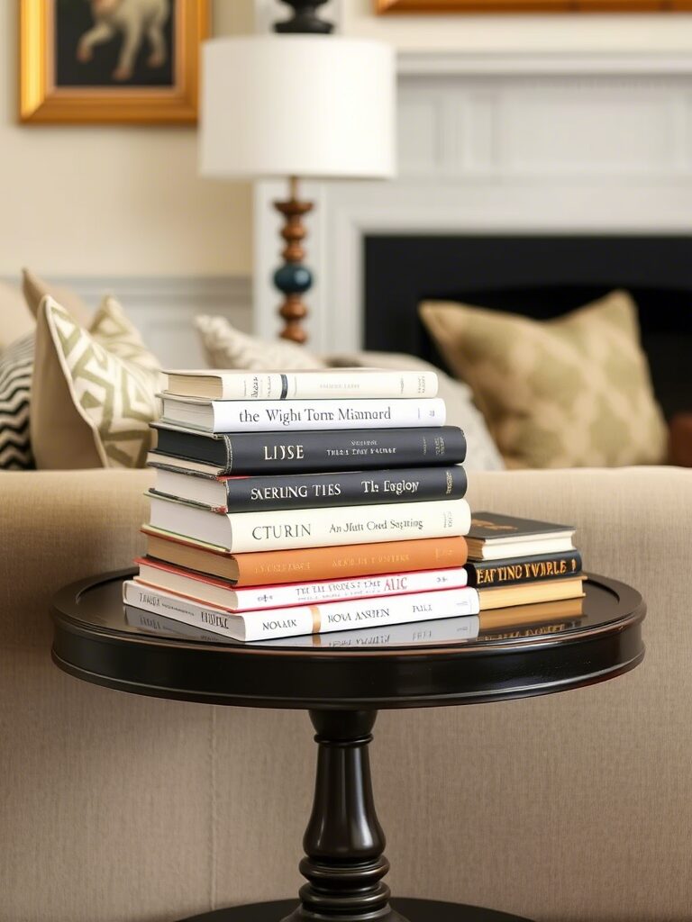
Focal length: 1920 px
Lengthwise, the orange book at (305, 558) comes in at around 0.24 metres.
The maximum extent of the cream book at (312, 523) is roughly 0.24 metres.
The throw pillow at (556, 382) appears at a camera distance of 3.19 metres.
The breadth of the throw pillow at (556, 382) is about 0.45 metres.
